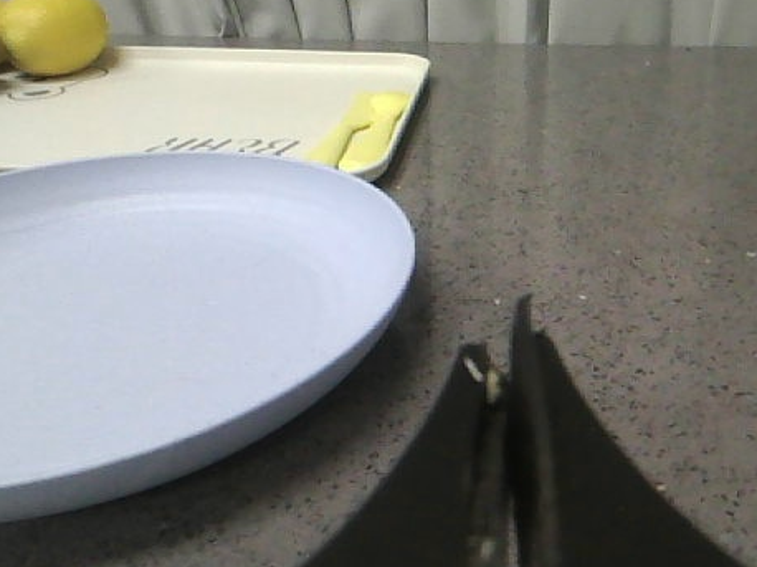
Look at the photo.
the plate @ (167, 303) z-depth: 323 mm
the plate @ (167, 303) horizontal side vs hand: left
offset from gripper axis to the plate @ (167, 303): left by 132 mm, then down by 88 mm
